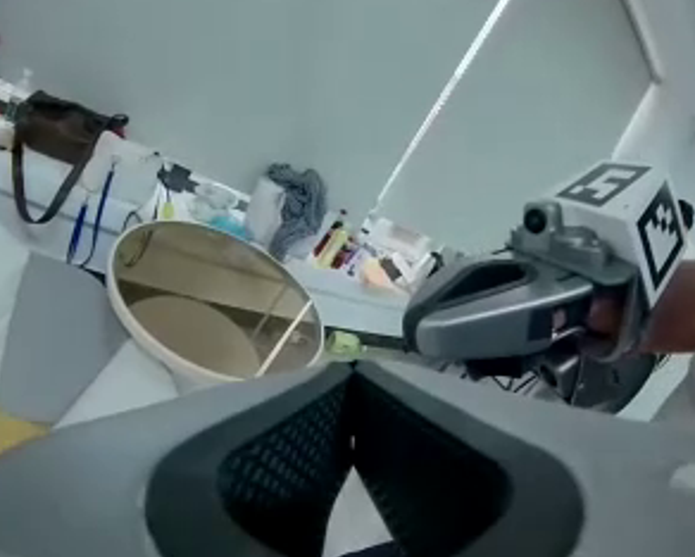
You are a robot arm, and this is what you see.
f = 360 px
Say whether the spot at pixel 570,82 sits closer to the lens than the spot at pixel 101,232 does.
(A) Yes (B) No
(B) No
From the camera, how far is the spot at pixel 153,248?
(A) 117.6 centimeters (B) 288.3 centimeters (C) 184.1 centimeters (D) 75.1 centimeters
(A) 117.6 centimeters
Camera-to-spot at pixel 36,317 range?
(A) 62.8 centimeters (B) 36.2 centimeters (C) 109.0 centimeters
(A) 62.8 centimeters
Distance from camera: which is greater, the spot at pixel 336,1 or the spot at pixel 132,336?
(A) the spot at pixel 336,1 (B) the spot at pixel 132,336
(A) the spot at pixel 336,1
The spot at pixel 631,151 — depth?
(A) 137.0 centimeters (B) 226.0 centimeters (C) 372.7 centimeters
(B) 226.0 centimeters
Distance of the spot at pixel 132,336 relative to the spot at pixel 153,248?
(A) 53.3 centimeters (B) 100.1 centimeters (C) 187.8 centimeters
(A) 53.3 centimeters
